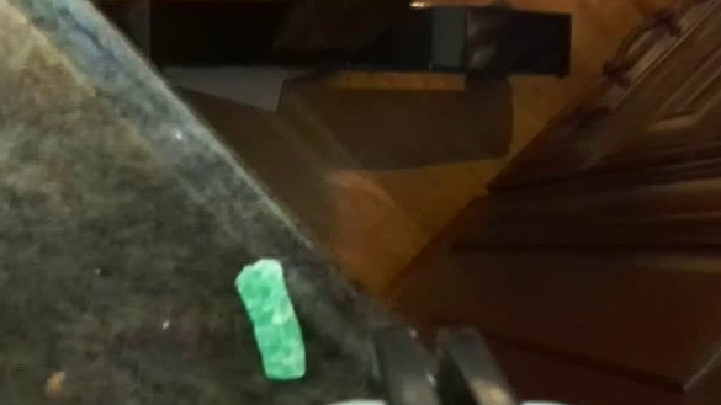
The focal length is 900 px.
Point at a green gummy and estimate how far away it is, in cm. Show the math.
Pixel: (259, 282)
Opposite edges: (255, 262), (289, 379)
Apparent span = sqrt((289 - 255)^2 + (379 - 262)^2) = 122 px
True span ≈ 3.2 cm
Depth = focal length * true span / apparent span = 900 * 3.2 / 122 = 23.6 cm
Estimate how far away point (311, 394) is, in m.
0.24
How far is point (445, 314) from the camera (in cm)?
82.6
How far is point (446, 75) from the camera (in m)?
1.15
